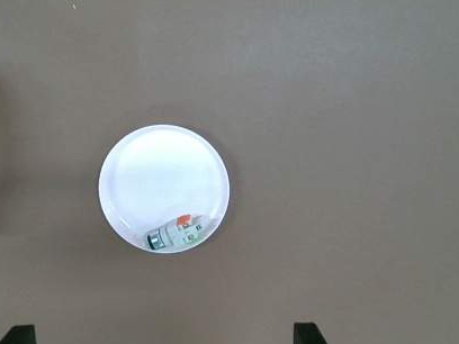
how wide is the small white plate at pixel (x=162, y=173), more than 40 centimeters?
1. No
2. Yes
1.

